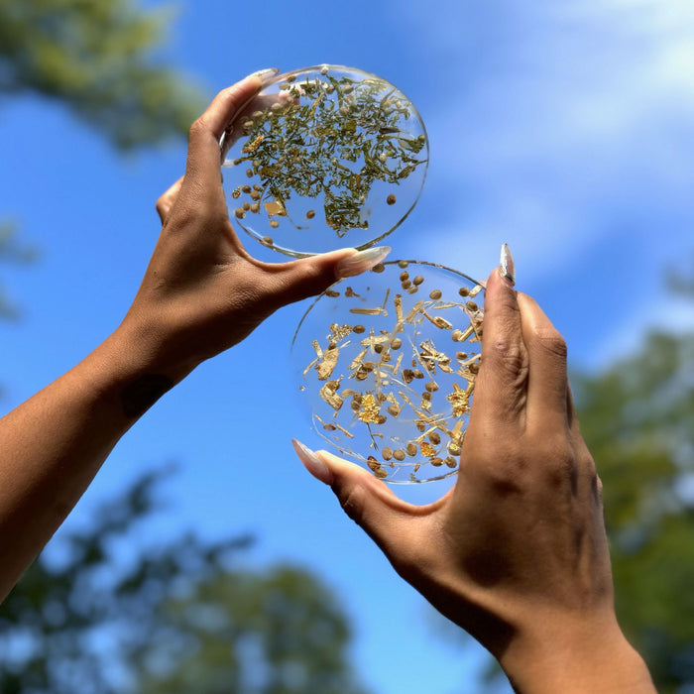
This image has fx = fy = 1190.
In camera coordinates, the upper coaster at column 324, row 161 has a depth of 54.0 cm.
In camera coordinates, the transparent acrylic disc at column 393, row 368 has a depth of 52.8 cm.
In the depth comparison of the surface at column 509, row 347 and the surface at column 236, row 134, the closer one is the surface at column 509, row 347.
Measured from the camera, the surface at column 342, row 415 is 53.4 cm away.
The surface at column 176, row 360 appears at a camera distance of 50.9 cm.
